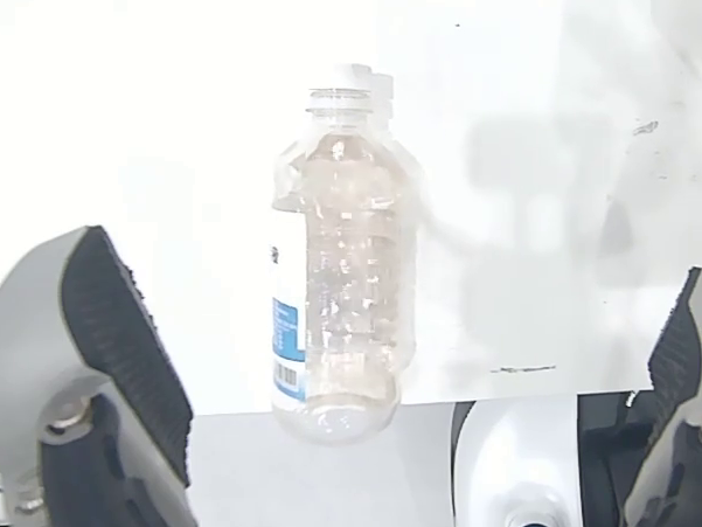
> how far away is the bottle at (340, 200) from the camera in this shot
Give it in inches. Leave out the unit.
10.7
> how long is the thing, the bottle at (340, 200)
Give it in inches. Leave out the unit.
7.5
